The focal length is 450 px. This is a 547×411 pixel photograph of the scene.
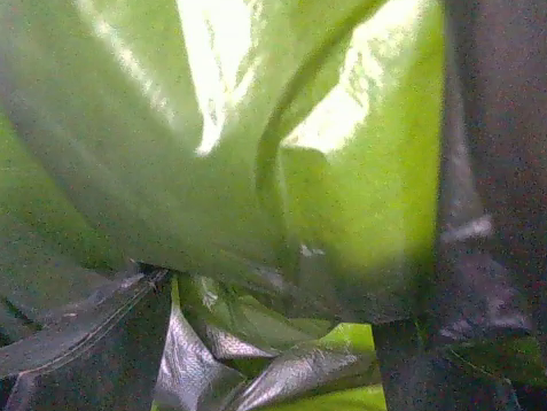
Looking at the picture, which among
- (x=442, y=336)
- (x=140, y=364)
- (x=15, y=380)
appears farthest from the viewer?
(x=140, y=364)

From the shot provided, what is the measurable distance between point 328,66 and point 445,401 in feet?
0.211

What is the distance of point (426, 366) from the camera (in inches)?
3.68

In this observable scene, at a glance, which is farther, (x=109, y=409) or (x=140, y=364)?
(x=140, y=364)

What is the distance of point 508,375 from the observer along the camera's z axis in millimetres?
67

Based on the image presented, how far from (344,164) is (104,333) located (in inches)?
2.44

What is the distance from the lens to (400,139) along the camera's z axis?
0.069m

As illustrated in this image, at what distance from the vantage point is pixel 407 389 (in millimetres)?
106

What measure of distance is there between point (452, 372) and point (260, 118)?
57 millimetres

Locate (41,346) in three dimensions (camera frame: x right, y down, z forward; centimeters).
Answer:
(-4.5, 2.7, 8.5)

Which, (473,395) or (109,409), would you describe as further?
(109,409)

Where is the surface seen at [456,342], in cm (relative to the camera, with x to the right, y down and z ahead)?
(3.5, 2.6, 8.3)

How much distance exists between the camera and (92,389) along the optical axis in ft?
0.284

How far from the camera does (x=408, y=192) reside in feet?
0.238

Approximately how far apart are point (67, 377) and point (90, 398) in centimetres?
1.2

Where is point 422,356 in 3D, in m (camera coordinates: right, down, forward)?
(0.033, 0.033, 0.096)

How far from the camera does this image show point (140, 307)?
0.386 feet

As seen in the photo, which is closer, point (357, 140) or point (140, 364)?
point (357, 140)

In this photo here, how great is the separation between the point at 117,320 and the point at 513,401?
8.0 cm

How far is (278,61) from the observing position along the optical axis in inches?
2.64

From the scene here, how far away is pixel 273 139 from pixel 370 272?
0.031 metres

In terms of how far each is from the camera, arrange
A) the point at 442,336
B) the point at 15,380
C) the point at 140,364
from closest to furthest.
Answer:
the point at 15,380 < the point at 442,336 < the point at 140,364

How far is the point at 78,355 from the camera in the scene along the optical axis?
0.081 m
